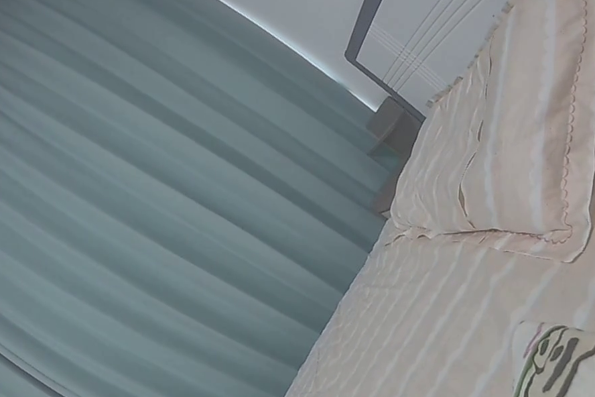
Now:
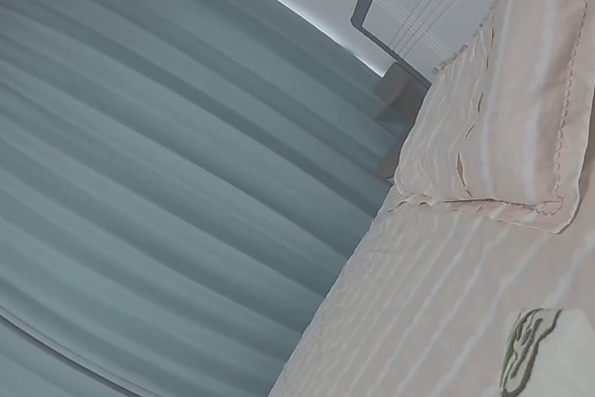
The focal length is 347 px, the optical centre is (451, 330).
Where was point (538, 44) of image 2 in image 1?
[539, 70]
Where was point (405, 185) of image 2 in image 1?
[401, 218]
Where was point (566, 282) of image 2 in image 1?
[584, 313]
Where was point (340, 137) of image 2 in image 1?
[334, 172]
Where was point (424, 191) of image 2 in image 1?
[423, 224]
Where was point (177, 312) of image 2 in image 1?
[169, 348]
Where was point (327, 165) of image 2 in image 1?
[322, 200]
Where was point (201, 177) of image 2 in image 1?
[195, 211]
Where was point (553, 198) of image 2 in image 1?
[562, 226]
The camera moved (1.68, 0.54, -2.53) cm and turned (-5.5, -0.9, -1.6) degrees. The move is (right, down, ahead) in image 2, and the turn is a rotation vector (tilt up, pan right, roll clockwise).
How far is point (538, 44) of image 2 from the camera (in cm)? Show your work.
Match in image 1: (539, 70)
Lens distortion: too large to triangulate
Estimated depth ≈ 37.4 cm
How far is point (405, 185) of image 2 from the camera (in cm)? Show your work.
Match in image 1: (401, 218)
Lens distortion: too large to triangulate
Estimated depth ≈ 82.5 cm
